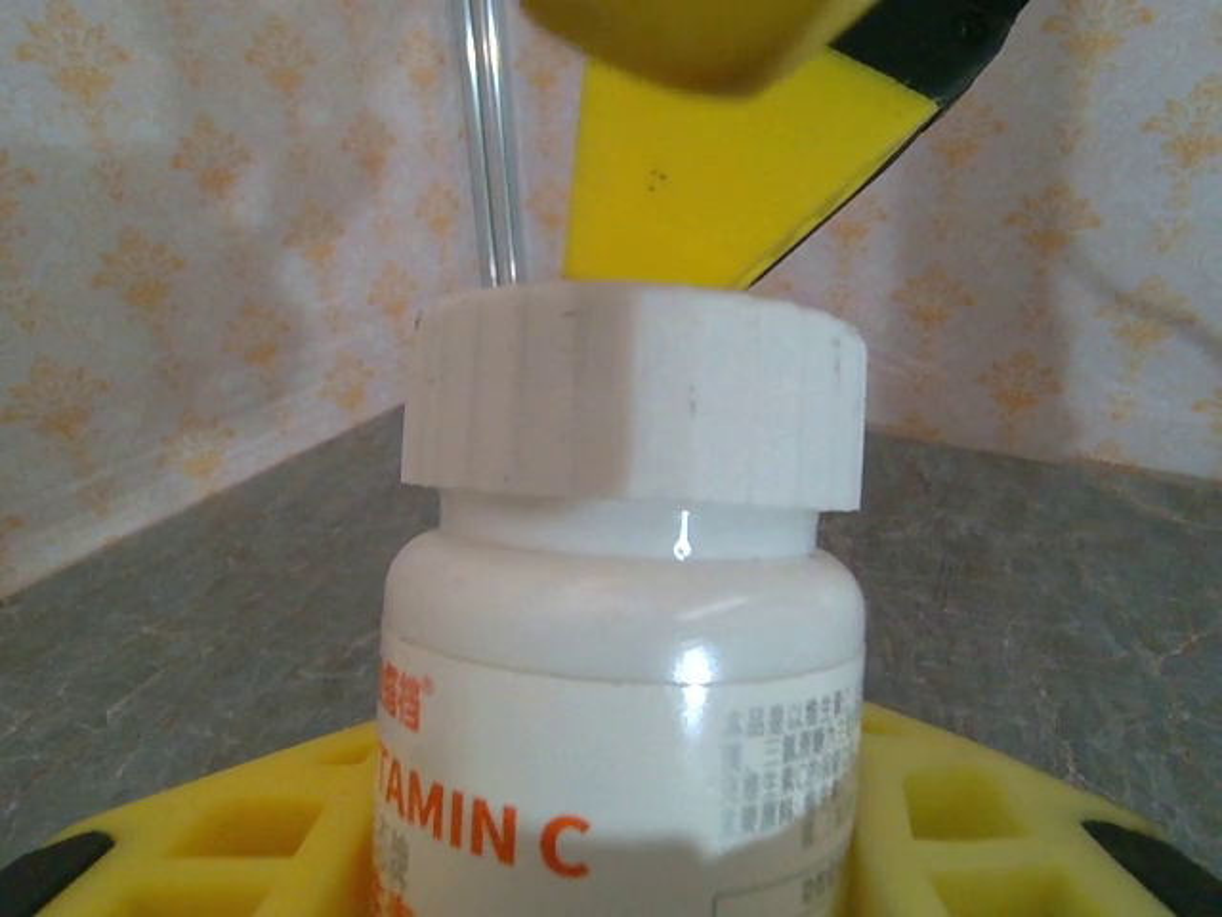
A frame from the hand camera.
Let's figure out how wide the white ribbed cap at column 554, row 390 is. 0.6 inches
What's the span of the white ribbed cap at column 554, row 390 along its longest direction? 1.5 inches
